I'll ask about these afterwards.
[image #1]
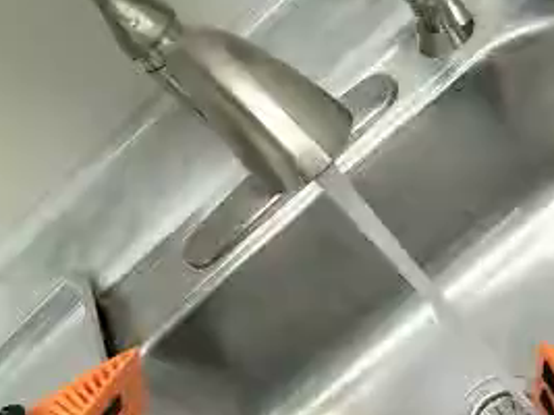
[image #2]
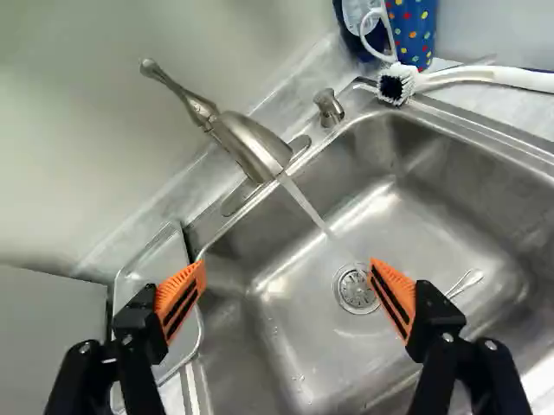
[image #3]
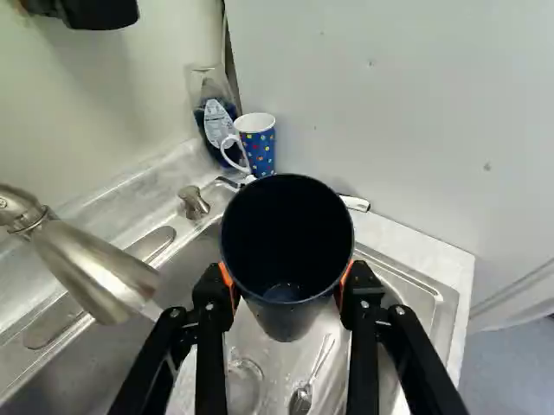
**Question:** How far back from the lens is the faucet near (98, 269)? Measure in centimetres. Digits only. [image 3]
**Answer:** 15.8

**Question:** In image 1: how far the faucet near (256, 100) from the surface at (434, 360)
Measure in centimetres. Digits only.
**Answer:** 40.8

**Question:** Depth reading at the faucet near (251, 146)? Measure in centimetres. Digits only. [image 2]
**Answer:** 20.3

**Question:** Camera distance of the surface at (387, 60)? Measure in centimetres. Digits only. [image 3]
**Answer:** 27.9

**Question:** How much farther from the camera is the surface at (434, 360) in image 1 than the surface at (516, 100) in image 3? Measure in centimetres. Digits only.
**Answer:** 28.7

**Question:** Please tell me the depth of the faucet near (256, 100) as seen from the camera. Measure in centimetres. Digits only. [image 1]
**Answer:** 21.8

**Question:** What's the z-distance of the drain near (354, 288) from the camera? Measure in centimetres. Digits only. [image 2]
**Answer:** 48.6

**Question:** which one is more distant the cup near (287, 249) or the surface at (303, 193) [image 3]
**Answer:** cup near (287, 249)

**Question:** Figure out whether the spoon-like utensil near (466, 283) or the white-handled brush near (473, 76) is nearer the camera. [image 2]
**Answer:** white-handled brush

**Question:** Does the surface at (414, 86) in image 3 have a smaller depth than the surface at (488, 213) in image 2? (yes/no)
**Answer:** Yes.

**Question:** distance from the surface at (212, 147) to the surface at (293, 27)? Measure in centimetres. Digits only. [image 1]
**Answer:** 14.5

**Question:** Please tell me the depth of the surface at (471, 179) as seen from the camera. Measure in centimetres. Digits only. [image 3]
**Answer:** 30.7

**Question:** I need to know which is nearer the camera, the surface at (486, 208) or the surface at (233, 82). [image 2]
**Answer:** surface at (486, 208)

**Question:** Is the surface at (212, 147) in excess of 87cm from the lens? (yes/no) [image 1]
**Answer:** No.

